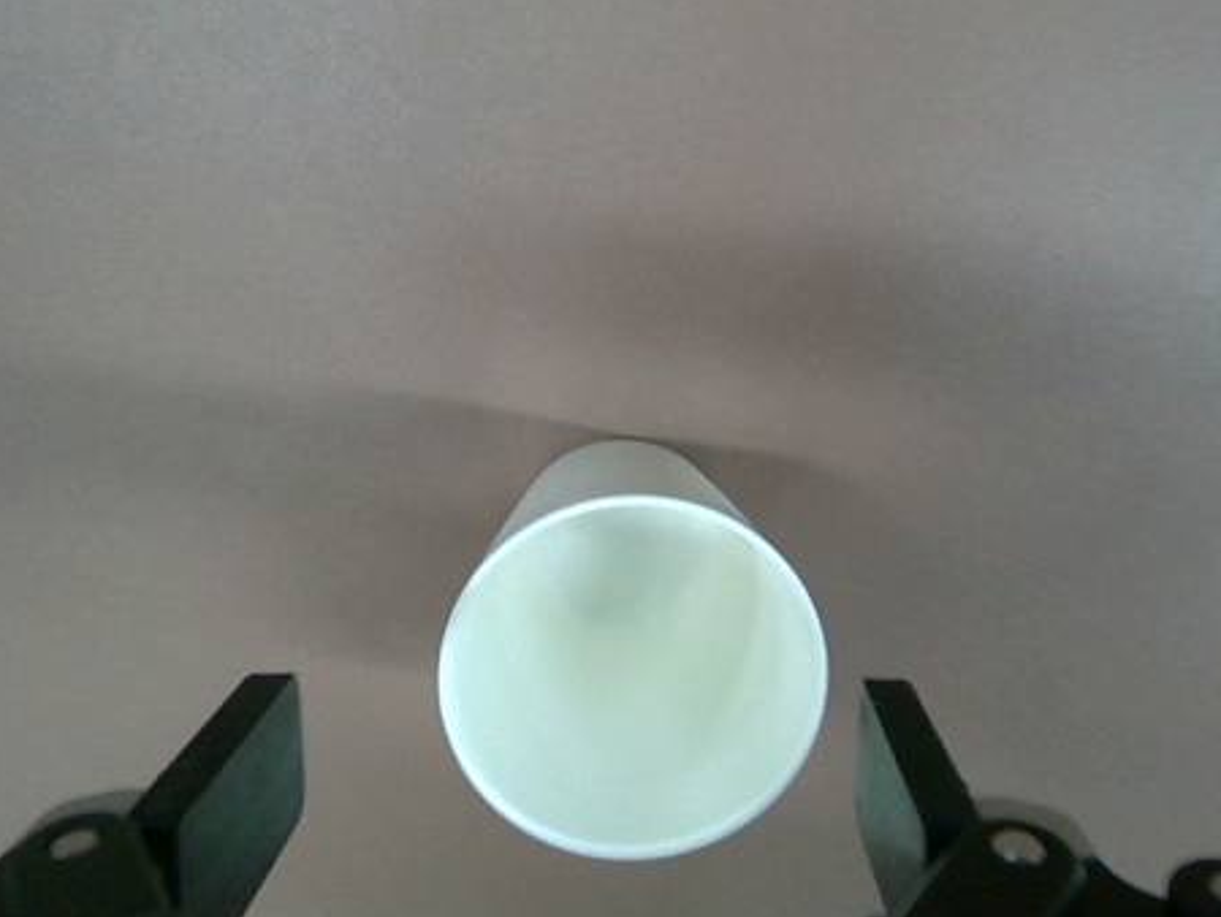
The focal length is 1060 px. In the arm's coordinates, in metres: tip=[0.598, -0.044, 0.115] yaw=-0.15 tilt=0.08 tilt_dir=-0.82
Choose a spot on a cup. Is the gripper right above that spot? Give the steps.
Cup: pixel (655, 587)
Spot straight below the gripper: (577, 517)
Offset right in the picture ~ 0.020 m
Offset up in the picture ~ -0.020 m
Picture right, in the arm's axes = (cos(yaw), sin(yaw)) = (cos(-0.15), sin(-0.15)) = (0.989, -0.149)
Picture up, in the arm's axes = (-sin(yaw), cos(yaw)) = (0.149, 0.989)
Move = offset right * picture right + offset up * picture up = 0.020 * (0.989, -0.149) + (-0.020) * (0.149, 0.989) = (0.017, -0.023) m
Goal = tip + move = (0.598, -0.044) + (0.017, -0.023) = (0.615, -0.067) m
Length of the move = sqrt(0.017**2 + (-0.023)**2) = 0.029 m
Lined up (within 0.02 m)? 0.029 >= 0.02, so no
